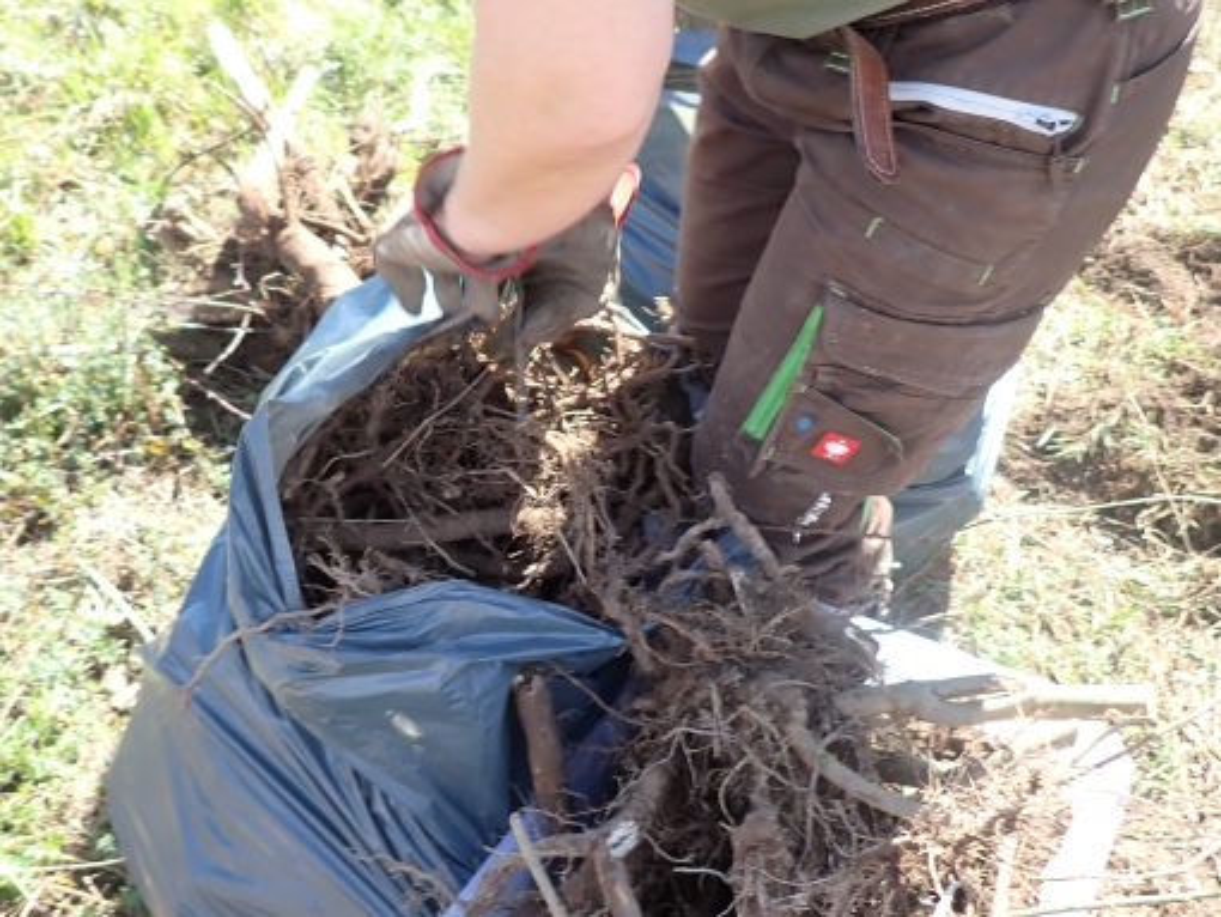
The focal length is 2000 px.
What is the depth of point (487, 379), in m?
1.798
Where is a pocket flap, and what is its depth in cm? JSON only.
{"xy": [920, 348], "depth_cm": 162.0}
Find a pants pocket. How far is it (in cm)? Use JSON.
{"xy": [877, 393], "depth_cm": 165.9}
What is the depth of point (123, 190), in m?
2.396
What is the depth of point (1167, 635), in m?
2.251
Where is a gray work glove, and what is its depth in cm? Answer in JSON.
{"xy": [539, 269], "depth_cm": 166.6}
